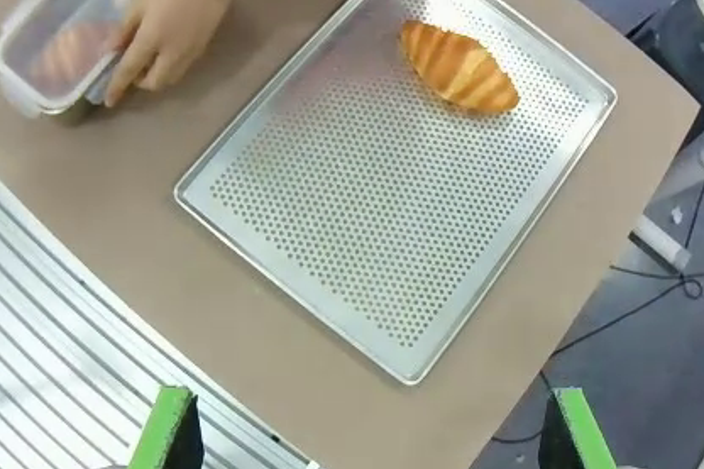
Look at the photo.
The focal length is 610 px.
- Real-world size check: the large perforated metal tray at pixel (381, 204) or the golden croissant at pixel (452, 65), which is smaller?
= golden croissant
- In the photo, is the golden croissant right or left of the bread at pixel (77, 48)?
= right
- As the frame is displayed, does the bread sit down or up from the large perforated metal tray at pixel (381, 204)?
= up
